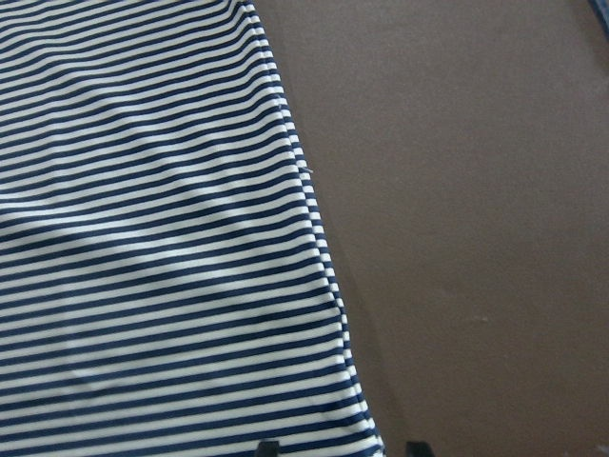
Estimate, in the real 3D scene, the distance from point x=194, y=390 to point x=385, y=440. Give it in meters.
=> Around 0.077m.
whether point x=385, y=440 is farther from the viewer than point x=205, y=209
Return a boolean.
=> False
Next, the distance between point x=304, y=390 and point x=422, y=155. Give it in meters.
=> Around 0.110m.
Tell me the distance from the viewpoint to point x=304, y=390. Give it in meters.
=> Around 0.170m.
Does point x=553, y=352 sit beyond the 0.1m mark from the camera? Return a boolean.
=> True
